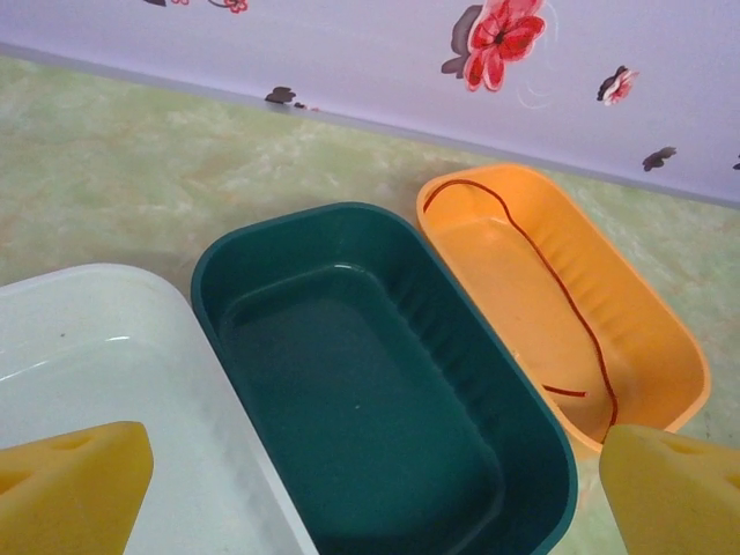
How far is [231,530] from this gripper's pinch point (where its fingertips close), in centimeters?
20.3

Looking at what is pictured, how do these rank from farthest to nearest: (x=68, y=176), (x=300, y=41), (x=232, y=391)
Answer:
(x=300, y=41) > (x=68, y=176) > (x=232, y=391)

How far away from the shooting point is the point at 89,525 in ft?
0.25

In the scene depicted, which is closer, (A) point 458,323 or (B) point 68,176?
(A) point 458,323

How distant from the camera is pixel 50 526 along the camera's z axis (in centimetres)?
6.7

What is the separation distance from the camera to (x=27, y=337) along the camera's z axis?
0.818 feet

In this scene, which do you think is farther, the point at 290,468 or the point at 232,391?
the point at 290,468

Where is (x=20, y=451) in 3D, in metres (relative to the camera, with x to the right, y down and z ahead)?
(-0.059, 0.029, 0.076)

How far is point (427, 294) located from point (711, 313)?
354 millimetres

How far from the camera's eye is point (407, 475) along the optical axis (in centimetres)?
29.3

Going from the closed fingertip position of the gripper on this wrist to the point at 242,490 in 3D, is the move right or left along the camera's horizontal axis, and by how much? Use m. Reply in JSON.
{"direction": "left", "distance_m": 0.071}

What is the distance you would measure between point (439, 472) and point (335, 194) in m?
0.25

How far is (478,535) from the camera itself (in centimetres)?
28.1

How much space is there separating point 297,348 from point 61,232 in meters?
0.19

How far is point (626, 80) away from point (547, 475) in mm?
443

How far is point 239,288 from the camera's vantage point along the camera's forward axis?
0.32 metres

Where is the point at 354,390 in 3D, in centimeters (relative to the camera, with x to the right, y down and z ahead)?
(-1.1, 7.9, 31.6)

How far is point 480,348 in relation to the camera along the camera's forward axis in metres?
0.30

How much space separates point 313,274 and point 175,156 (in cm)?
16.7

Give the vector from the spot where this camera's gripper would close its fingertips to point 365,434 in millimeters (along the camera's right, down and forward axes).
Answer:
(-4, 74, 206)

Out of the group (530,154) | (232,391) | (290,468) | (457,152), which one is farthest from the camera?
(530,154)

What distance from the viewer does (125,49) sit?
0.45 meters

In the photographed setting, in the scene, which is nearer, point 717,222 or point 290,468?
point 290,468

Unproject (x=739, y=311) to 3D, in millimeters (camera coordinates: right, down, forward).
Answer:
(405, 38, 493)

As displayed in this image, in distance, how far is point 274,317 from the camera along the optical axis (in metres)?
0.33

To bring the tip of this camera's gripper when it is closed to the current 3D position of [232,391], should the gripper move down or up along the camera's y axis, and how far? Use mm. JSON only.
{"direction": "down", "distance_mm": 28}

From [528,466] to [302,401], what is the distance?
0.496 feet
